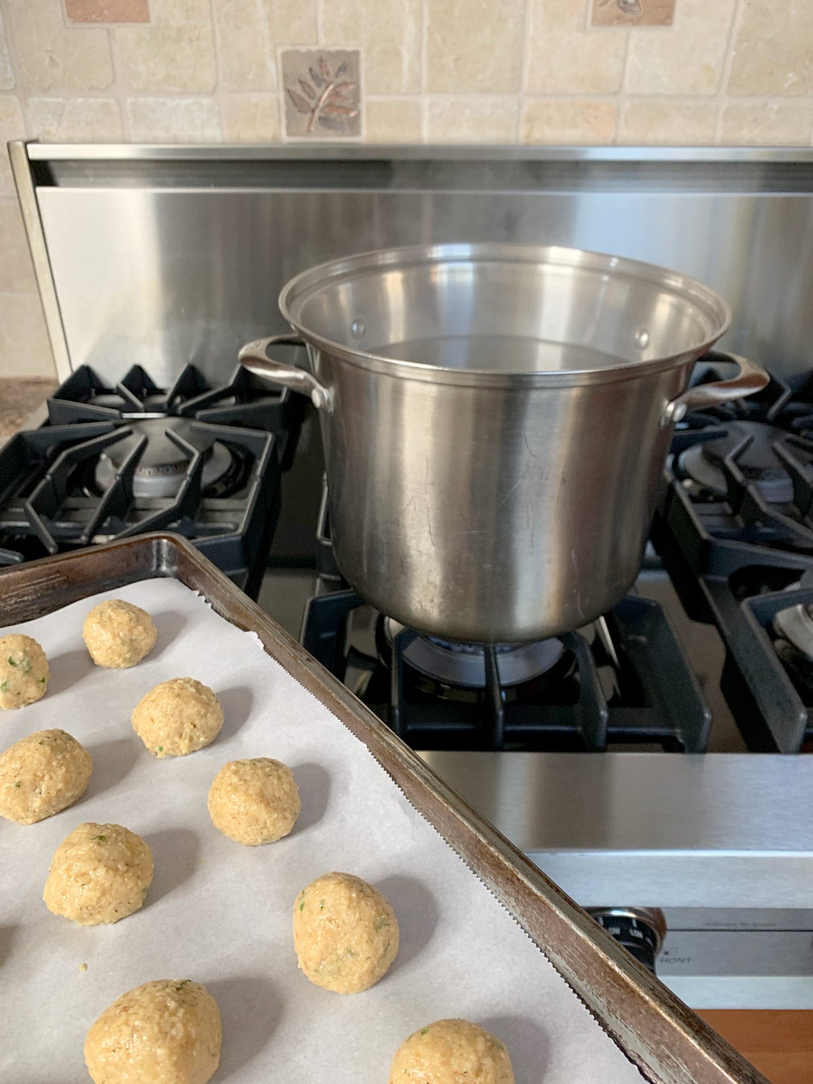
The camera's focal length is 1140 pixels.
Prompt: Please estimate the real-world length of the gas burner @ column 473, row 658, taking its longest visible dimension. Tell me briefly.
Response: 9 cm or so.

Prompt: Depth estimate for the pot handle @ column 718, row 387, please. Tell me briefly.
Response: Around 60 cm.

